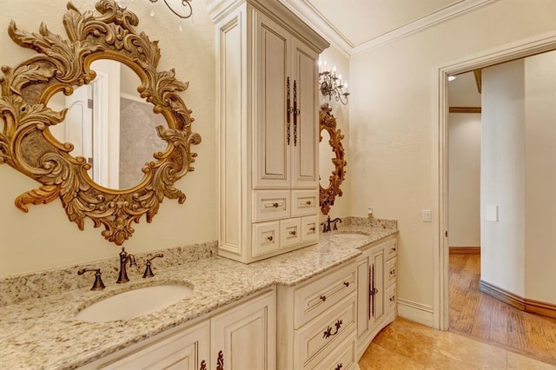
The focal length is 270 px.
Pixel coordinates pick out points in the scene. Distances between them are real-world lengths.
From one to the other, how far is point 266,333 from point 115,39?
5.28 feet

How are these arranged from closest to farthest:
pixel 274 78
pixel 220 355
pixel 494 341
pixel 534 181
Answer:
pixel 220 355 → pixel 274 78 → pixel 494 341 → pixel 534 181

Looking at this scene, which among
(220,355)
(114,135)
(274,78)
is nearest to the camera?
(220,355)

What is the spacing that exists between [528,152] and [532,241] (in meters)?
0.92

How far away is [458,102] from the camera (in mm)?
4930

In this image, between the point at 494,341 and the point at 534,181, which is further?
the point at 534,181

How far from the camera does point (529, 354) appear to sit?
2.03 meters

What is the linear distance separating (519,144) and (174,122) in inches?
137

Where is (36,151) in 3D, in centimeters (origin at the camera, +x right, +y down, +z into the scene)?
(-99, -14, 108)

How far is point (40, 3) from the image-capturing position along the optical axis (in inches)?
43.5

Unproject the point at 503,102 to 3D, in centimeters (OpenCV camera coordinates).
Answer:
(258, -95, 303)

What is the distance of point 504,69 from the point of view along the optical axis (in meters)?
3.03

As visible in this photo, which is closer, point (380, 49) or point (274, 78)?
point (274, 78)

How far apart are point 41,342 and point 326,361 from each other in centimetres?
132

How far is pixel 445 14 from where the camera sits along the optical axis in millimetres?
2395

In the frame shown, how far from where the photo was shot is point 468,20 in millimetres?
2309

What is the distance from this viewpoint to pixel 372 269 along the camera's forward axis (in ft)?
7.23

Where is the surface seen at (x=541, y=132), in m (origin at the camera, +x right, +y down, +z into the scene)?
(2.70, -0.54, 2.72)

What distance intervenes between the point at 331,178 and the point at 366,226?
683 millimetres

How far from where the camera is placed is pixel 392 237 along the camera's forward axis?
2596 millimetres

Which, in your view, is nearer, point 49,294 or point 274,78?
point 49,294

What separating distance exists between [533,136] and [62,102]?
3.94m

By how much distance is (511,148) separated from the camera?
9.66 ft
